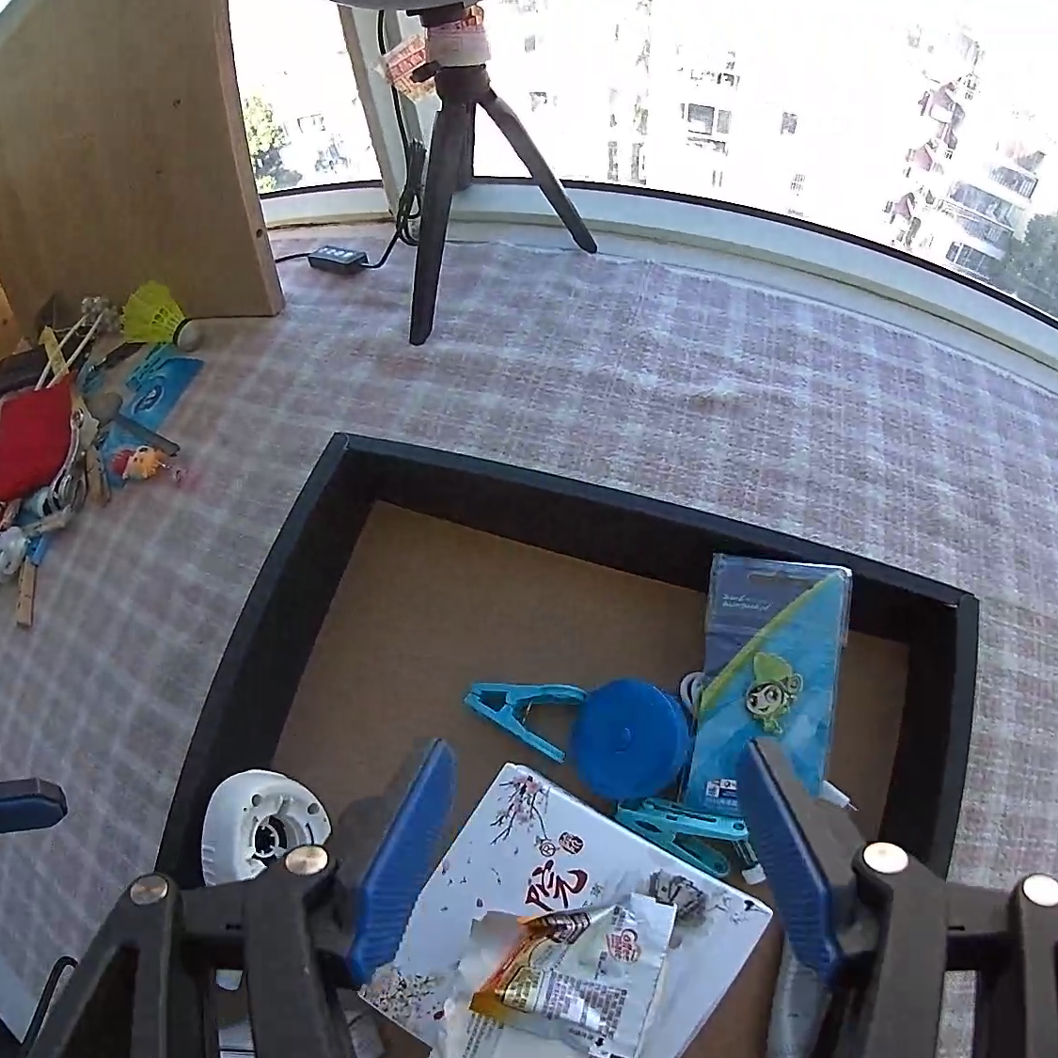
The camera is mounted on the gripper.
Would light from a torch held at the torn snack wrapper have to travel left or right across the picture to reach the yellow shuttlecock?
left
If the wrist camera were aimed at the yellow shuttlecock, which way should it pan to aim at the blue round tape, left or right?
right
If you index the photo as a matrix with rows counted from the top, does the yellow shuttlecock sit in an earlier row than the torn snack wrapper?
yes
